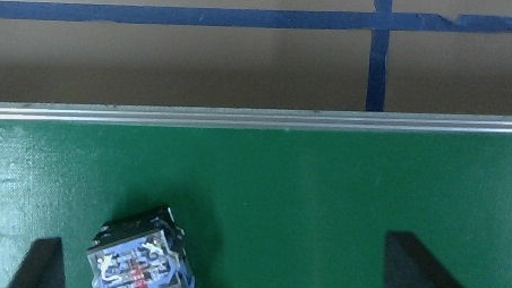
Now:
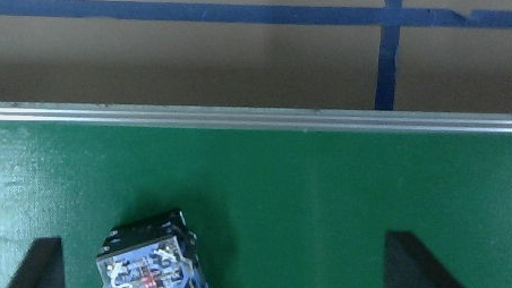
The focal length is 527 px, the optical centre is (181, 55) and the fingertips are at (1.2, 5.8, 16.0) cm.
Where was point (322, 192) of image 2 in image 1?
[312, 190]
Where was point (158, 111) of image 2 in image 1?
[151, 111]
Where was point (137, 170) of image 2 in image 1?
[127, 168]
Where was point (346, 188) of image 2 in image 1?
[337, 187]
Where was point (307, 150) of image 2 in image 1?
[299, 149]
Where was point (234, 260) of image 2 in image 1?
[220, 255]
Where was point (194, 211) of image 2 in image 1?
[182, 207]
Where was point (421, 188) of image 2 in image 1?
[417, 188]
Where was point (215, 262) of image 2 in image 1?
[203, 257]
